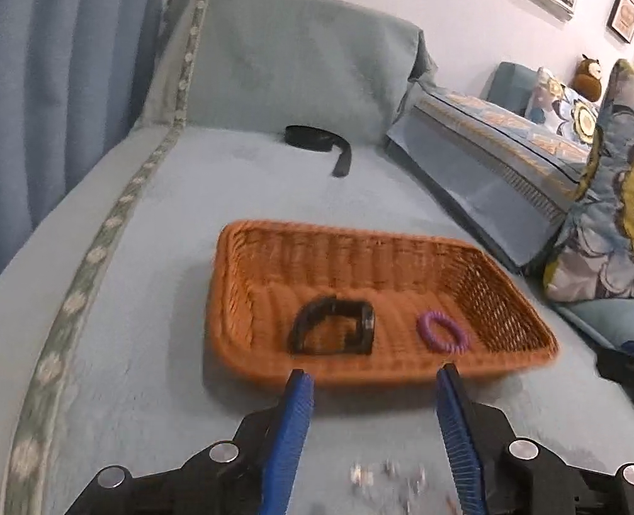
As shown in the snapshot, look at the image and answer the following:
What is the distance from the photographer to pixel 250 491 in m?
0.068

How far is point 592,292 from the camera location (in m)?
0.452

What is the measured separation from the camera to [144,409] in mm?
244

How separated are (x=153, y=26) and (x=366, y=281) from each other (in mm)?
1083

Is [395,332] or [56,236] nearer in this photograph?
[395,332]

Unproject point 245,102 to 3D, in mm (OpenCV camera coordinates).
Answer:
(-214, -439, 1032)

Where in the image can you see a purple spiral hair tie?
(442,331)

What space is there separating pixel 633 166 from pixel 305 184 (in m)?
0.545

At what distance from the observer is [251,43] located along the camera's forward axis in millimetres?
985

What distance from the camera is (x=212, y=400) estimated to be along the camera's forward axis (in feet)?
0.869

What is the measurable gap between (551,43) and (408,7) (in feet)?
2.179

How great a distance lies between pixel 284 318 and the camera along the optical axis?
341mm

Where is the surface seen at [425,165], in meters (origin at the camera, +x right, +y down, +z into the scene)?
(0.269, -0.236, 0.933)

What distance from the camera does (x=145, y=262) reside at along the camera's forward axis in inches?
15.61

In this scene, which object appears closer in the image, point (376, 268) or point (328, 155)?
point (376, 268)

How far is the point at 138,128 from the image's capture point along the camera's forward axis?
3.169ft

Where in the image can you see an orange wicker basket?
[250, 320]

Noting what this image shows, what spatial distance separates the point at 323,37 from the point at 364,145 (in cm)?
35.9

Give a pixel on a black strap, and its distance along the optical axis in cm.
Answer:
(320, 143), 100.0 cm

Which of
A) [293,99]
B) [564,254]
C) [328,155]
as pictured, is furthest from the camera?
[293,99]
